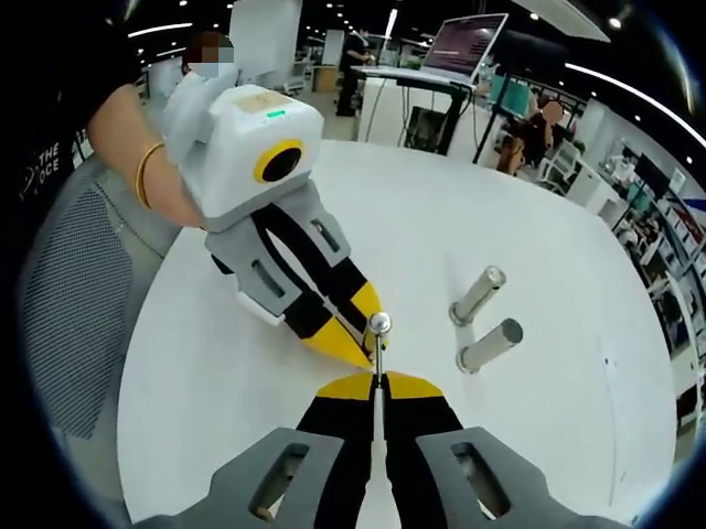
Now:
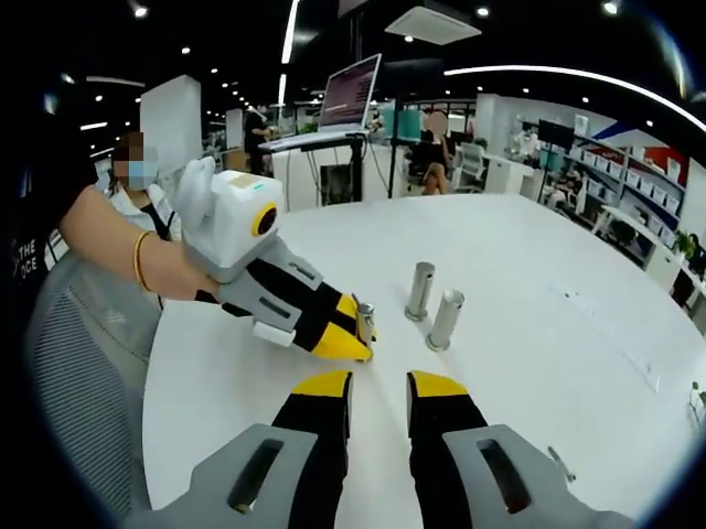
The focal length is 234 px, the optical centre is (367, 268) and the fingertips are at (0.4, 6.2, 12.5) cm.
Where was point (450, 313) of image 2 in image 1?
[499, 345]
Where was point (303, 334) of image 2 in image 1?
[298, 321]
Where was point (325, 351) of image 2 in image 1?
[322, 346]
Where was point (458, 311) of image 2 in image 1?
[509, 348]
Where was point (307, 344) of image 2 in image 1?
[301, 332]
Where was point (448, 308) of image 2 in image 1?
[501, 340]
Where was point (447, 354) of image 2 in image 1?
[472, 379]
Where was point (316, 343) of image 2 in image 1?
[312, 333]
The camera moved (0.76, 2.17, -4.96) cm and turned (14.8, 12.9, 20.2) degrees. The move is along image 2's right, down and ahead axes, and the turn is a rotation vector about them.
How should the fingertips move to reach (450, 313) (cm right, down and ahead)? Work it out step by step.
In image 1: (499, 345)
Lens distortion: significant, but it mostly cancels in the depth
Corrected for the turn = (499, 345) rotated by (-14.8, -12.9, -20.2) degrees = (474, 362)
Parallax in y = 362 - 313 = 49 px
Pixels from centre = 362 - 268 = 94 px
Depth = (focal length * move down - pixels from centre * move ahead) / parallax = (234 * 2.17 - 94 * (-4.96)) / 49 = (507.78 - (-466.24)) / 49 = 974.02 / 49 = 19.9 cm
Right of the camera: about 7.4 cm
Down from the camera: about 4.1 cm
Offset = (right, down, depth) - fingertips = (7.4, 4.1, 19.9) - (0.4, 6.2, 12.5) = (7.0, -2.1, 7.4) cm
If I closed now, would that point be between the fingertips? no
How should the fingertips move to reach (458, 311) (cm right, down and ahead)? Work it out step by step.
In image 1: (509, 348)
Lens distortion: significant, but it mostly cancels in the depth
Corrected for the turn = (509, 348) rotated by (-14.8, -12.9, -20.2) degrees = (483, 361)
Parallax in y = 361 - 311 = 50 px
Pixels from centre = 361 - 268 = 93 px
Depth = (focal length * move down - pixels from centre * move ahead) / parallax = (234 * 2.17 - 93 * (-4.96)) / 50 = (507.78 - (-461.28)) / 50 = 969.06 / 50 = 19.4 cm
Right of the camera: about 8.0 cm
Down from the camera: about 3.8 cm
Offset = (right, down, depth) - fingertips = (8.0, 3.8, 19.4) - (0.4, 6.2, 12.5) = (7.6, -2.4, 6.9) cm
If I closed now, would that point be between the fingertips? no
